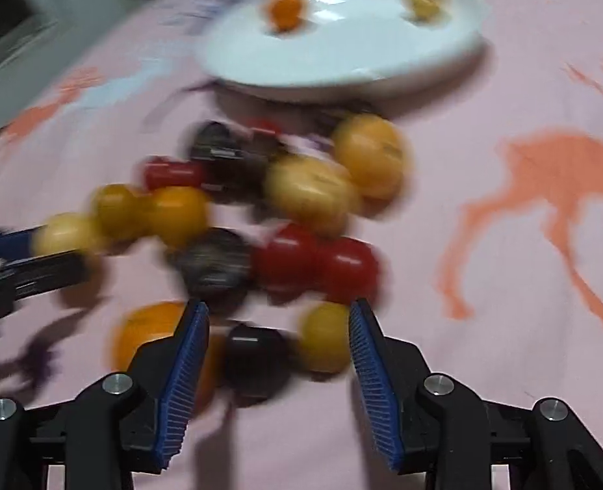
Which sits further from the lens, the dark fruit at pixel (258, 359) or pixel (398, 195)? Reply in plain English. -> Depth comparison of pixel (398, 195) and the dark fruit at pixel (258, 359): the farther is pixel (398, 195).
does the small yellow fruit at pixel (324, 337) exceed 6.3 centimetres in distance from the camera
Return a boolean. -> True
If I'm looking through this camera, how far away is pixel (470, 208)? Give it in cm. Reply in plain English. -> Pixel (470, 208) sits 18.9 centimetres from the camera.
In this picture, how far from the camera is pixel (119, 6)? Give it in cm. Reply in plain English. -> The depth of pixel (119, 6) is 136.7 centimetres.
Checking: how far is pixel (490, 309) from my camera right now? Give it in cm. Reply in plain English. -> The distance between the lens and pixel (490, 309) is 15.5 centimetres.
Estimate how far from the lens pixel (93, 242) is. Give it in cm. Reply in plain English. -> Along the camera's viewing axis, pixel (93, 242) is 20.9 centimetres out.
